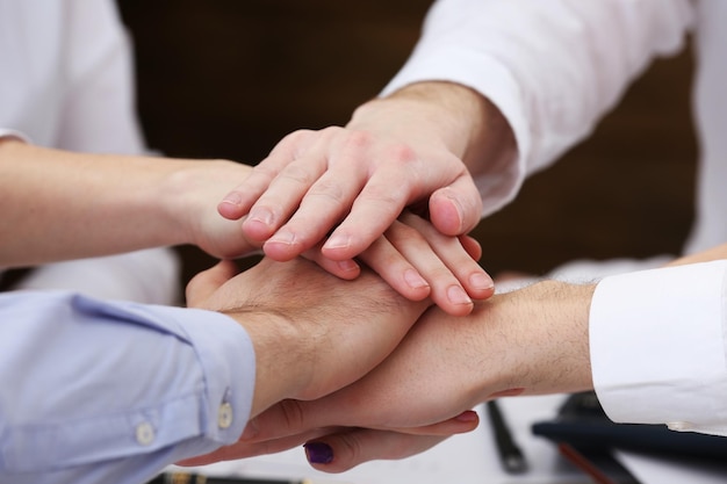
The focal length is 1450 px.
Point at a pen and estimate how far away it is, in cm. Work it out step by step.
Location: (505, 441)
Edges: (489, 401), (518, 472)
Apparent size = sqrt((518 - 489)^2 + (472 - 401)^2) = 77 px
Physical size: about 5.5 cm
Distance from the camera = focal length * physical size / apparent size = 1450 * 5.5 / 77 = 103.6 cm
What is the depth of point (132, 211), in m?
1.08
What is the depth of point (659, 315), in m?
0.91
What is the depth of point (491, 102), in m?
1.16
